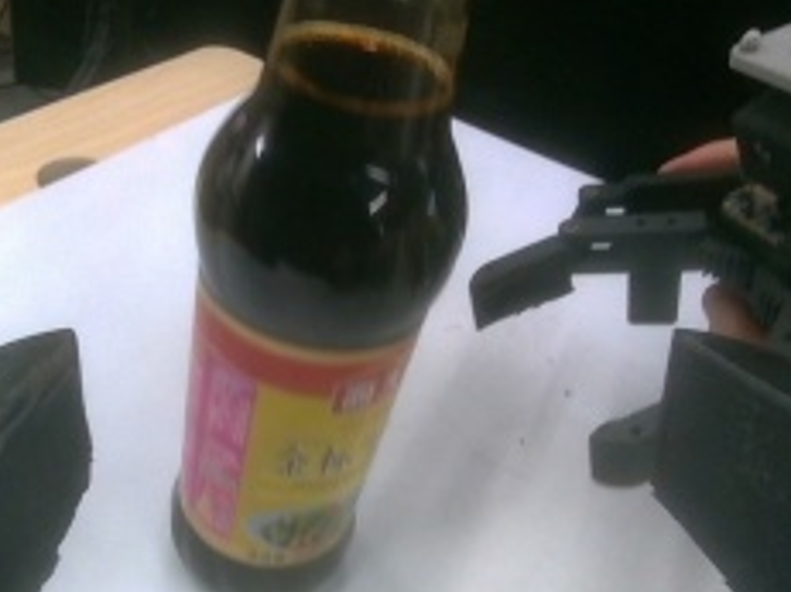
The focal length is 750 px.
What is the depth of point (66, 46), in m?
1.627
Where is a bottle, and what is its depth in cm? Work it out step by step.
Pixel: (327, 258)
Opposite edges: (196, 212), (456, 252)
Size in pixels = √((456 − 196)² + (252 − 212)²) = 263 px
Physical size ≈ 5.9 cm
Depth = focal length × physical size / size in pixels = 750 × 5.9 / 263 = 16.8 cm
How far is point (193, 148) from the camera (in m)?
0.489
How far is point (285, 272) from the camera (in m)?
0.159
